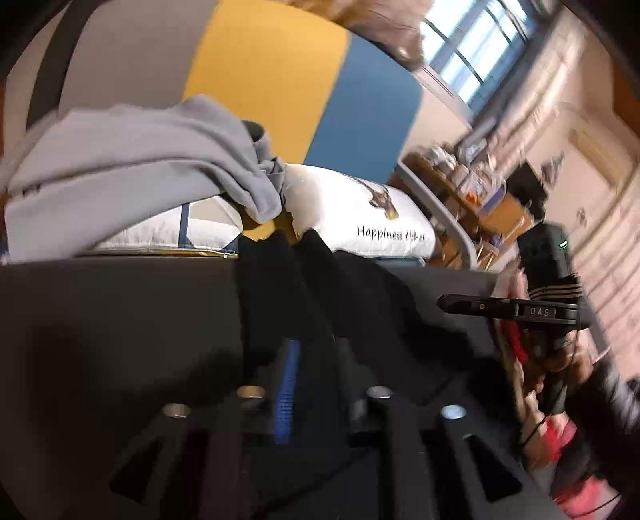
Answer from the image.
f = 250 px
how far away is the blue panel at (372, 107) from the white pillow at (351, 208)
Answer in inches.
17.1 inches
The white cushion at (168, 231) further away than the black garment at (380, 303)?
Yes
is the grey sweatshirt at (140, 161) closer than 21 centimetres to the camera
No
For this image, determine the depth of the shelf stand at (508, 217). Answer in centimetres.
167.0 centimetres
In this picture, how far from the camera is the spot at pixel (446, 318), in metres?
0.288 metres
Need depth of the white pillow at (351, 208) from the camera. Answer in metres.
0.574 metres
